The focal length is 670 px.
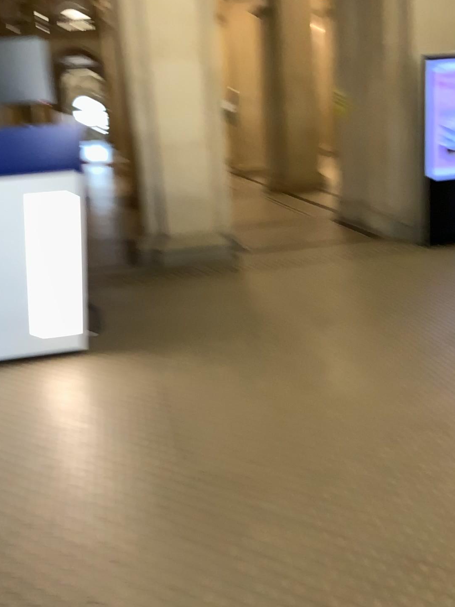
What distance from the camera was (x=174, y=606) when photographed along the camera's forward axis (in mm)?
2050

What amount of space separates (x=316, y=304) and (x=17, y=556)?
10.2 ft

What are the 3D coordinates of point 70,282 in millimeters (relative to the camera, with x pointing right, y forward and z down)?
(-991, 4232, -132)

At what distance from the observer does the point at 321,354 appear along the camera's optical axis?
3972 millimetres

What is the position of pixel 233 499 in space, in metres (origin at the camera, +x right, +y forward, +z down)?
(0.02, 2.57, 0.74)

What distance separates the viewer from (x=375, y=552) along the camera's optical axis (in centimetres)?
222

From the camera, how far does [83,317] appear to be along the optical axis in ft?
14.3

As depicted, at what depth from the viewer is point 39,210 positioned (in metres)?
4.07

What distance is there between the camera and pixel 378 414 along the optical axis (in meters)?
3.16

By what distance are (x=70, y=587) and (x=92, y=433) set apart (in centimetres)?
109

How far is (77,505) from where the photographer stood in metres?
2.61

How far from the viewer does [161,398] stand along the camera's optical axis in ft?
11.6

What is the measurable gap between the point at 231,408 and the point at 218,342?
1007mm

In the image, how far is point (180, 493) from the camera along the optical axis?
2647 millimetres

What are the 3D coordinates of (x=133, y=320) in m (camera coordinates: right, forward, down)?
(-0.68, 4.89, 0.12)
